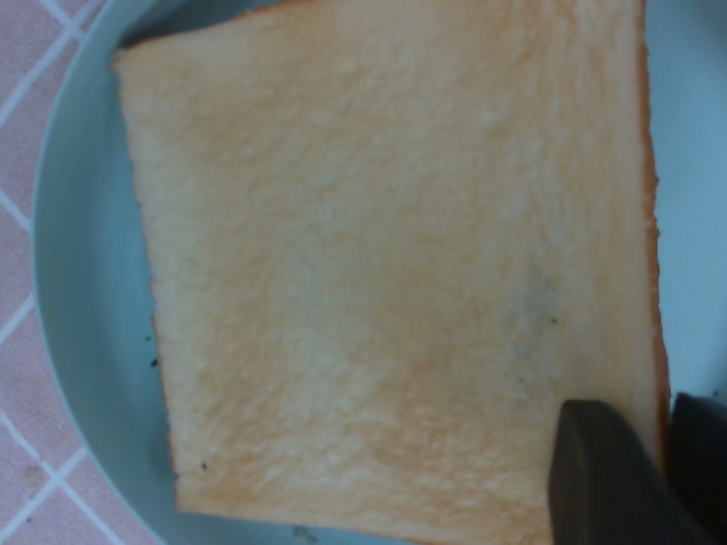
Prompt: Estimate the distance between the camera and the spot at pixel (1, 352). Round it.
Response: 20 cm

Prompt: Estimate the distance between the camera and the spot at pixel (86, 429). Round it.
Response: 18 cm

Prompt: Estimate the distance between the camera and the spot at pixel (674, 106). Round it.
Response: 16 cm

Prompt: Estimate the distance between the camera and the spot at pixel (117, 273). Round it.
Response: 19 cm

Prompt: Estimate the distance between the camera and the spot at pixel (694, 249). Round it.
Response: 16 cm

